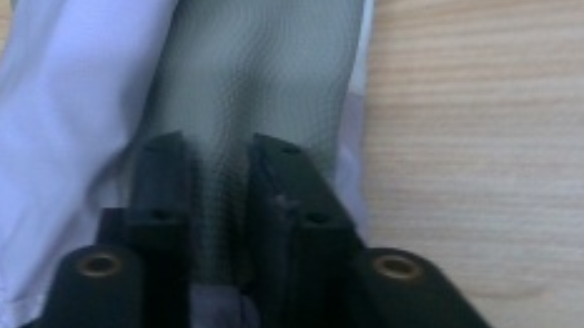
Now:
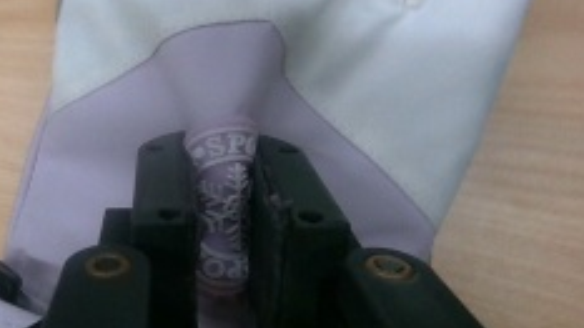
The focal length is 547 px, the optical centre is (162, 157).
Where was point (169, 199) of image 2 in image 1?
on the gripper
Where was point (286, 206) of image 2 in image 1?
on the gripper
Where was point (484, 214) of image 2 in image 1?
out of view
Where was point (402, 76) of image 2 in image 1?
out of view
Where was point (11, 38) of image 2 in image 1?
[528, 26]
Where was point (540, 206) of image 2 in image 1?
out of view
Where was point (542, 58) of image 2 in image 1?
out of view
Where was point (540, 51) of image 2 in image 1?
out of view
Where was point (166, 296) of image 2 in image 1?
on the gripper
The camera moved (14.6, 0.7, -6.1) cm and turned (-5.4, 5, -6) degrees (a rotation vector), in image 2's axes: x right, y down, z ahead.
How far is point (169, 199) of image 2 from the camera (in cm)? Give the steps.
In image 1: it moves with the camera, so can't triangulate
Depth by eye ≈ 7.8 cm
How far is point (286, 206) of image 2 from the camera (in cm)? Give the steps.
In image 1: it moves with the camera, so can't triangulate
Depth by eye ≈ 7.6 cm
